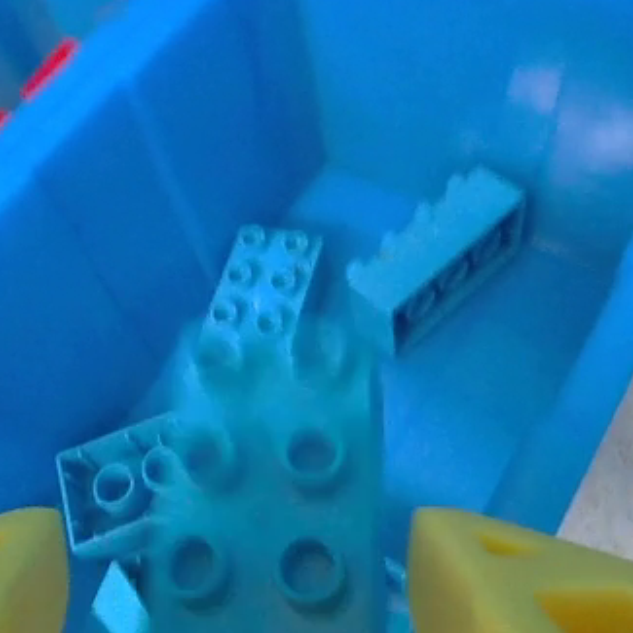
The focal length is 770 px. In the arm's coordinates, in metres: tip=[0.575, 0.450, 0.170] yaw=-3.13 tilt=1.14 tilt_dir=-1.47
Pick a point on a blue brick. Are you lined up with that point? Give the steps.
Blue brick: at (263, 565)
Where the gripper would land if lowered straight down: (251, 570)
Gap right in the picture ≈ 0.002 m
Gap up in the picture ≈ 0.001 m
Picture right, in the arm's axes = (cos(yaw), sin(yaw)) = (cos(-3.13), sin(-3.13)) = (-1.000, -0.012)
Picture up, in the arm's axes = (-sin(yaw), cos(yaw)) = (0.012, -1.000)
Move = gap right · picture right + gap up · picture up = 0.002 · (-1.000, -0.012) + 0.001 · (0.012, -1.000) = (-0.002, -0.001) m
Goal = tip + move = (0.575, 0.450) + (-0.002, -0.001) = (0.573, 0.449) m
Length of the move = √((-0.002)² + (-0.001)²) = 0.002 m
Lined up (within 0.02 m)? 0.002 < 0.02, so yes
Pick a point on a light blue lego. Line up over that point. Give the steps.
Light blue lego: at (427, 265)
Where the gripper would land if lowered straight down: (251, 570)
Gap right in the picture ≈ 0.041 m
Gap up in the picture ≈ 0.120 m
Picture right, in the arm's axes = (cos(yaw), sin(yaw)) = (cos(-3.13), sin(-3.13)) = (-1.000, -0.012)
Picture up, in the arm's axes = (-sin(yaw), cos(yaw)) = (0.012, -1.000)
Move = gap right · picture right + gap up · picture up = 0.041 · (-1.000, -0.012) + 0.120 · (0.012, -1.000) = (-0.040, -0.120) m
Goal = tip + move = (0.575, 0.450) + (-0.040, -0.120) = (0.535, 0.330) m
Length of the move = √((-0.040)² + (-0.120)²) = 0.126 m
Lined up before moving (within 0.02 m)? 0.126 ≥ 0.02, so no
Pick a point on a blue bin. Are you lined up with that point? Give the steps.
Blue bin: at (293, 61)
Where the gripper would land if lowered straight down: (251, 570)
Gap right in the picture ≈ 0.007 m
Gap up in the picture ≈ 0.189 m
Picture right, in the arm's axes = (cos(yaw), sin(yaw)) = (cos(-3.13), sin(-3.13)) = (-1.000, -0.012)
Picture up, in the arm's axes = (-sin(yaw), cos(yaw)) = (0.012, -1.000)
Move = gap right · picture right + gap up · picture up = 0.007 · (-1.000, -0.012) + 0.189 · (0.012, -1.000) = (-0.005, -0.189) m
Goal = tip + move = (0.575, 0.450) + (-0.005, -0.189) = (0.570, 0.261) m
Length of the move = √((-0.005)² + (-0.189)²) = 0.189 m
Lined up (within 0.02 m)? 0.189 ≥ 0.02, so no
